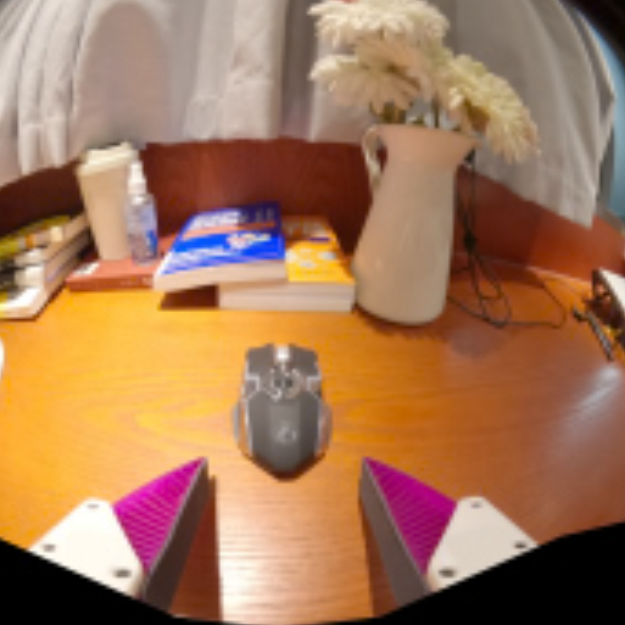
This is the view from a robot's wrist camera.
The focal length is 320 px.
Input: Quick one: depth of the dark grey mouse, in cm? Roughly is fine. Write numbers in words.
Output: twenty-one centimetres
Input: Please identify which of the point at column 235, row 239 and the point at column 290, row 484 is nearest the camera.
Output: the point at column 290, row 484
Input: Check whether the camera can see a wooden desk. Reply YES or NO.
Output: YES
